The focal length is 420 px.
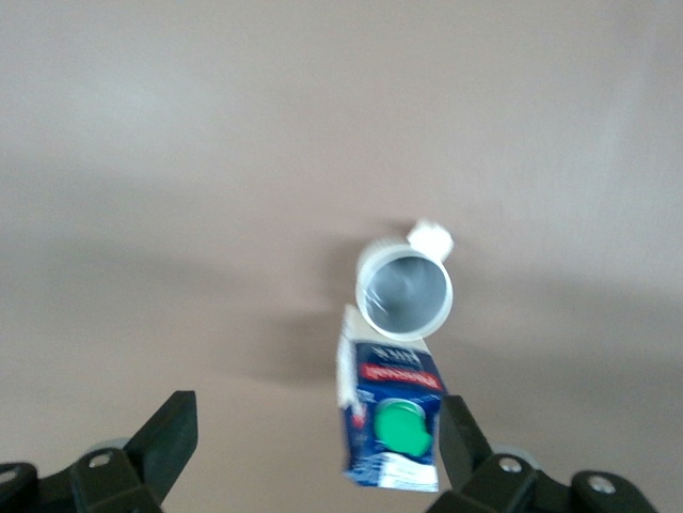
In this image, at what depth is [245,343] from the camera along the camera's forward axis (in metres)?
0.474

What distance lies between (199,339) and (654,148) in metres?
0.543

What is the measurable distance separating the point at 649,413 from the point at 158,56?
685 millimetres

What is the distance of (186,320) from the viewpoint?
1.540 feet

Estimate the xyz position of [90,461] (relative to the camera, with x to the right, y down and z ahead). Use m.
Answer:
(-0.064, 0.050, 0.103)

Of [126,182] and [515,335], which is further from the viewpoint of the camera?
[515,335]

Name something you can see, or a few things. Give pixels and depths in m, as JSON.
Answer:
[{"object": "mug", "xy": [403, 288], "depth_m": 0.458}]

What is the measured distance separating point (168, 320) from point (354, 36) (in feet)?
1.203

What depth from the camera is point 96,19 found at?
0.416 m

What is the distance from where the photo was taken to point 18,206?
1.466ft

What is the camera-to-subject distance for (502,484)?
97 millimetres

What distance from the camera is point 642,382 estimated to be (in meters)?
0.485

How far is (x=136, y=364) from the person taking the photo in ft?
1.570

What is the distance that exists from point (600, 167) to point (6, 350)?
27.48 inches

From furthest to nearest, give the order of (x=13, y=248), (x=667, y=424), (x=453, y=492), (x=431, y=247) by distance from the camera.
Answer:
(x=667, y=424), (x=13, y=248), (x=431, y=247), (x=453, y=492)

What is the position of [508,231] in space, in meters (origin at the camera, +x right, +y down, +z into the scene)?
(0.180, -0.033, 0.453)

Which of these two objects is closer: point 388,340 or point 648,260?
point 388,340

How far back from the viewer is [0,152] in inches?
17.21
